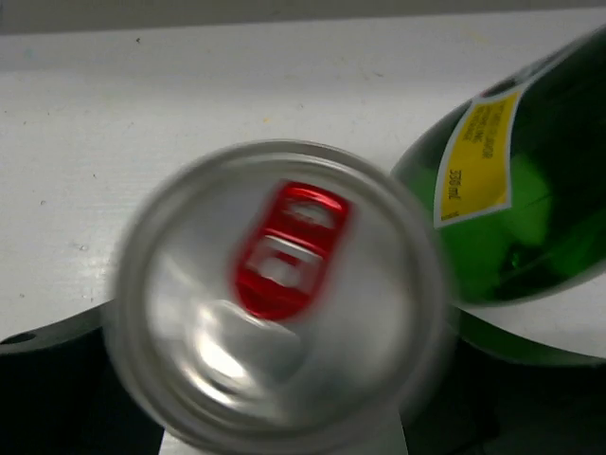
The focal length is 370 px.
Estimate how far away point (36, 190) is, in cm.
19.4
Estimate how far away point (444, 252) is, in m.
0.10
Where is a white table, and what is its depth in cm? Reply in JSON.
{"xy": [190, 85], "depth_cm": 21.1}
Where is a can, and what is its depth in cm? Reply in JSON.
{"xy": [279, 299], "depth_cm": 9.1}
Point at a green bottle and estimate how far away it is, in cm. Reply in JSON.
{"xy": [530, 203], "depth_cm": 7.9}
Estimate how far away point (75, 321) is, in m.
0.09
